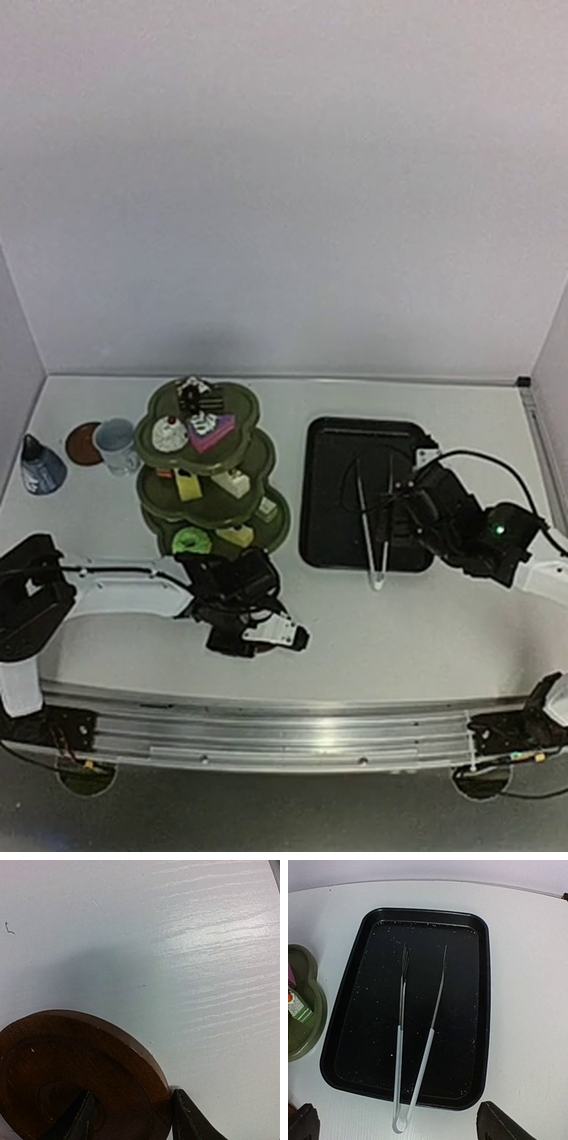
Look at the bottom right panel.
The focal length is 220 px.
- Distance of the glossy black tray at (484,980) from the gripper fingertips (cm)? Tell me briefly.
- 28.9 centimeters in a straight line.
